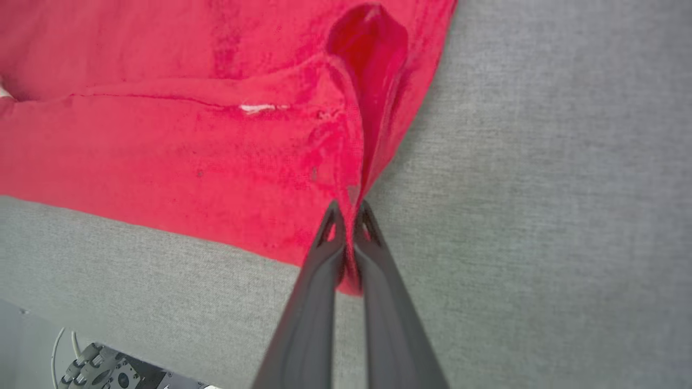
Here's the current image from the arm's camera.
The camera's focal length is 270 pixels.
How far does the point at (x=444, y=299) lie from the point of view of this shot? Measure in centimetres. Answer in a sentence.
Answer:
Relative to the camera, the point at (x=444, y=299) sits at a depth of 12.4 centimeters.
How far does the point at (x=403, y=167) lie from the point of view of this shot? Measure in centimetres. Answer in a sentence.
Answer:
Relative to the camera, the point at (x=403, y=167) sits at a depth of 12.6 centimeters.
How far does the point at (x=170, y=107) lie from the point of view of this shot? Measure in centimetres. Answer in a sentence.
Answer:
Relative to the camera, the point at (x=170, y=107) sits at a depth of 14.8 centimeters.
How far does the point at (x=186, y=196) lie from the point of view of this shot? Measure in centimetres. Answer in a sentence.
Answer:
Relative to the camera, the point at (x=186, y=196) sits at a depth of 15.0 centimeters.
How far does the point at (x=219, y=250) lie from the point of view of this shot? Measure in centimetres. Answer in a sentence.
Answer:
Relative to the camera, the point at (x=219, y=250) sits at a depth of 15.0 centimeters.
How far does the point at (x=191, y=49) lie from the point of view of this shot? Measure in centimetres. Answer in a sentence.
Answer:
Relative to the camera, the point at (x=191, y=49) sits at a depth of 15.1 centimeters.
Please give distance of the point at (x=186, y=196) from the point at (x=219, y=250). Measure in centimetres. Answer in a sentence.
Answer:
The 3D distance between the point at (x=186, y=196) and the point at (x=219, y=250) comes to 3.6 centimeters.
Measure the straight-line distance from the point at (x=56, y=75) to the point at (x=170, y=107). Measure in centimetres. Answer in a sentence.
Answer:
distance from the point at (x=56, y=75) to the point at (x=170, y=107) is roughly 11.4 centimeters
